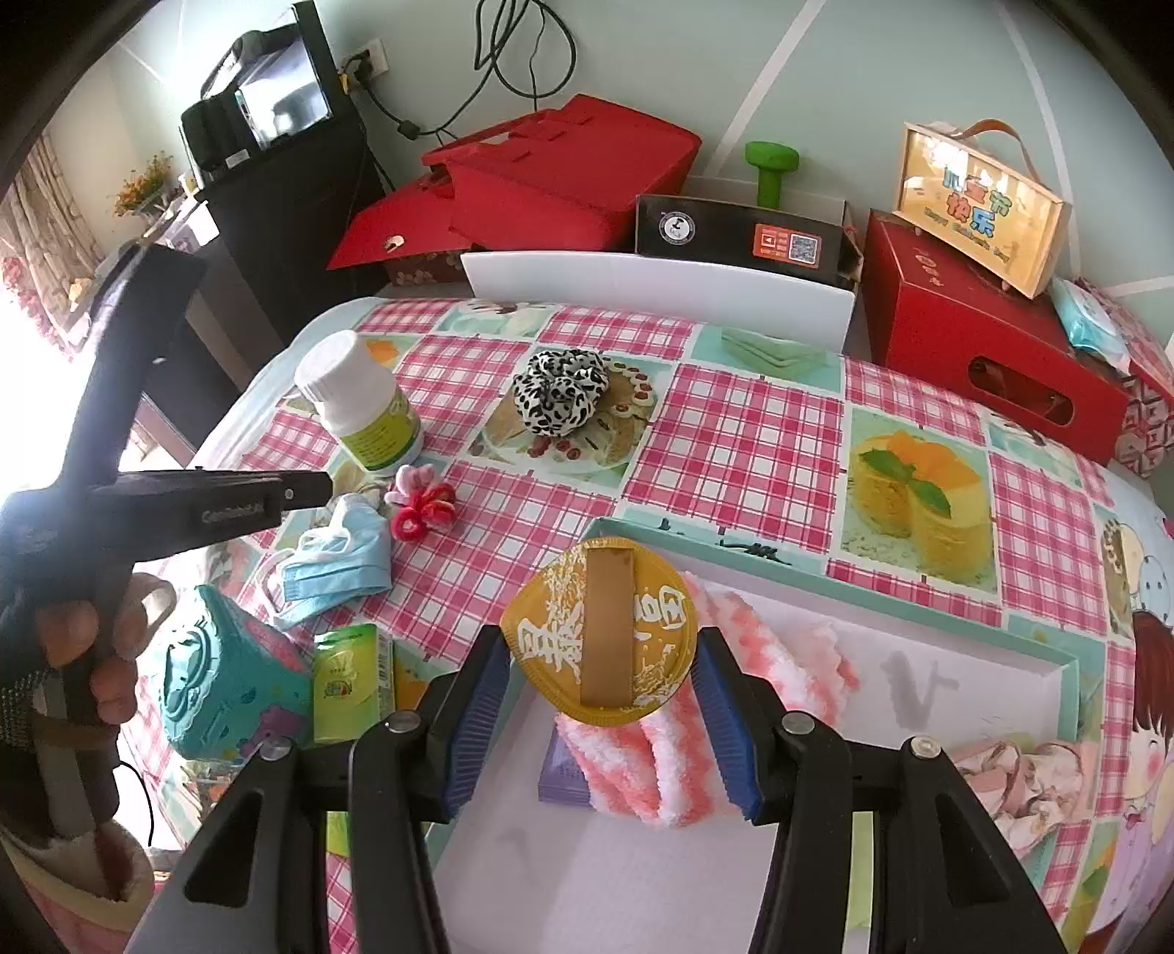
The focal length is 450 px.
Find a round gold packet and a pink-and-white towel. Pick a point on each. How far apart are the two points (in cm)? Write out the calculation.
Round gold packet: pixel (601, 630), depth ≈ 11.2 cm
Pink-and-white towel: pixel (654, 770), depth ≈ 13.2 cm
Offset in the image plane ≈ 5.8 cm
Depth offset = 13.2 − 11.2 = 2.0 cm
Total distance = √(offset in the image plane² + depth offset²) = √(5.8² + 2.0²) = 6.1 cm
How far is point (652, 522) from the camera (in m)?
0.246
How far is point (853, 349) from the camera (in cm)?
40.3
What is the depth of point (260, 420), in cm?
36.9
